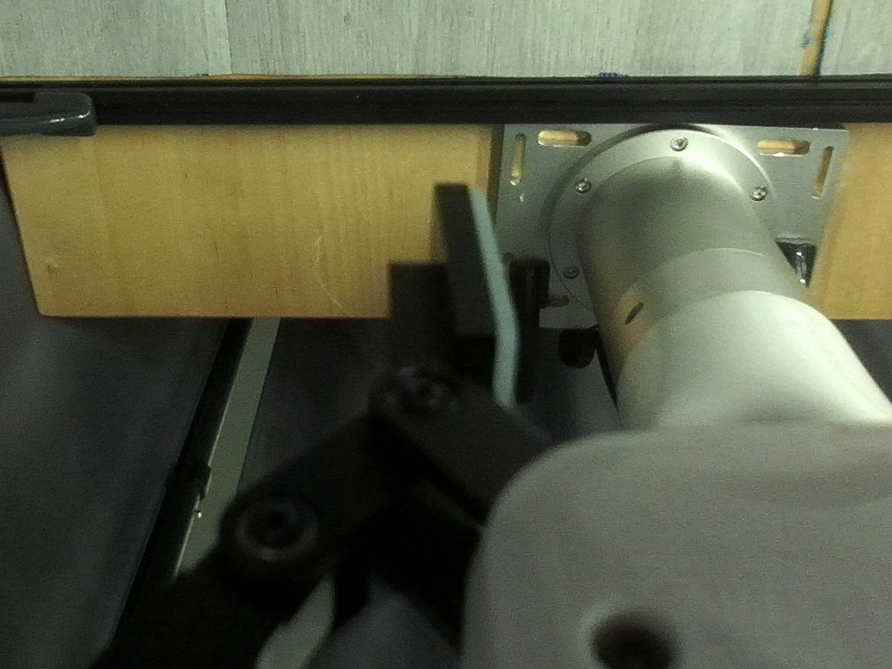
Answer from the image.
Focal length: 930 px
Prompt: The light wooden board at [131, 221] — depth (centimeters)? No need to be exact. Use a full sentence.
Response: From the lens, the light wooden board at [131, 221] is about 55 centimeters away.

